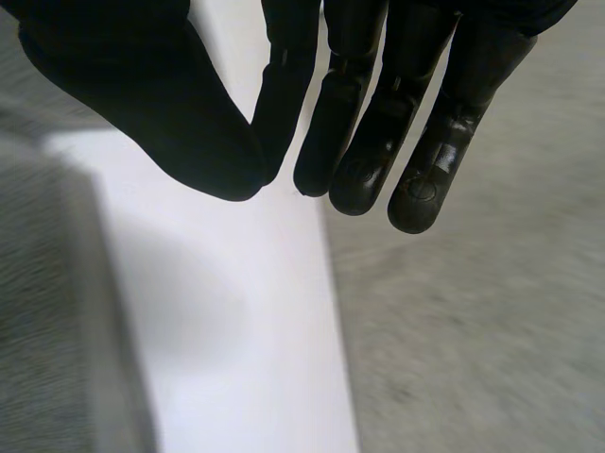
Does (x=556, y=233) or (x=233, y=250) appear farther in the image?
(x=556, y=233)

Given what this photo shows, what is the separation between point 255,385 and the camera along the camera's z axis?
343 mm

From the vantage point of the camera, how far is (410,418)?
0.483m

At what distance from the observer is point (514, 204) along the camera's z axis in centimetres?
51.2

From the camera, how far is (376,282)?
0.567 m

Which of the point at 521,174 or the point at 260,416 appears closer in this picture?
the point at 260,416

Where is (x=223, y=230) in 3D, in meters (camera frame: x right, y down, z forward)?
(-0.075, 0.007, 0.372)

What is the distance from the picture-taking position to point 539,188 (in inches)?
19.83

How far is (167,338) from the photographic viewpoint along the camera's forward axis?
10.61 inches

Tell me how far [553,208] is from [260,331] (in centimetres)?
41.2

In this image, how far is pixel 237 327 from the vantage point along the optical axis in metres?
0.345

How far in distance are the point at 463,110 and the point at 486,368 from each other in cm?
44.7

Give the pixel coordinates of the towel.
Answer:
(48, 311)

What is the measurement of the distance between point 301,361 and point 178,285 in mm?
200

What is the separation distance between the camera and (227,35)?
54.3 centimetres

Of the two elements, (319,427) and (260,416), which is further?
(319,427)

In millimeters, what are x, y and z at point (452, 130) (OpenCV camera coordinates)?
(49, -29, 118)

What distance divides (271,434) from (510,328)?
0.322 meters
